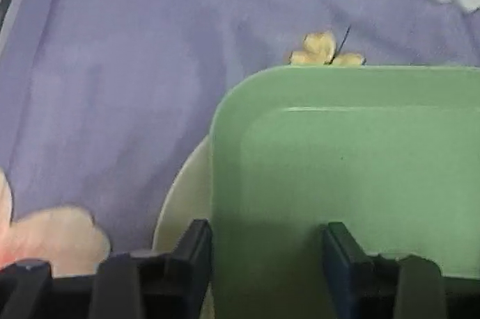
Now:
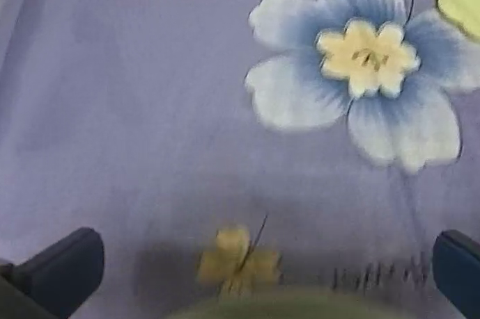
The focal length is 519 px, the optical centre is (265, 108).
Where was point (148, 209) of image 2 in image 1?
[237, 17]
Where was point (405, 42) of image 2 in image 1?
out of view
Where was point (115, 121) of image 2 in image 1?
out of view
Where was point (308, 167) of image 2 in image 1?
out of view
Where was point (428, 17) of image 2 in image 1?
out of view
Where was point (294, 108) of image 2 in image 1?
out of view
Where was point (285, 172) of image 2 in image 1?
out of view
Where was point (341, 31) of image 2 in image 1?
out of view
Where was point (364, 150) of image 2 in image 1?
out of view
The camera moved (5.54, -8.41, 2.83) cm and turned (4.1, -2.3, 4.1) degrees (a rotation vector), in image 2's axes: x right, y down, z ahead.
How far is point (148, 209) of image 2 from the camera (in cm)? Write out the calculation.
Match in image 1: (237, 17)
Lens distortion: small
Without the rotation = (237, 17) rotated by (-4.1, 2.3, -4.1) degrees = (253, 56)
Shift in y = 56 − 209 = -153 px
Pixels from centre = 56 − 108 = -52 px
Depth = (focal length × move down − pixels from centre × move ahead) ÷ shift = (519 × (-8.41) − (-52) × 2.83) ÷ (-153) = (-4364.79 − (-147.16)) ÷ (-153) = -4217.63 ÷ (-153) = 27.6 cm
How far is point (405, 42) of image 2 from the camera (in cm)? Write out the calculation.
Match in image 1: out of view, so can't triangulate
Depth by eye ≈ 33.8 cm
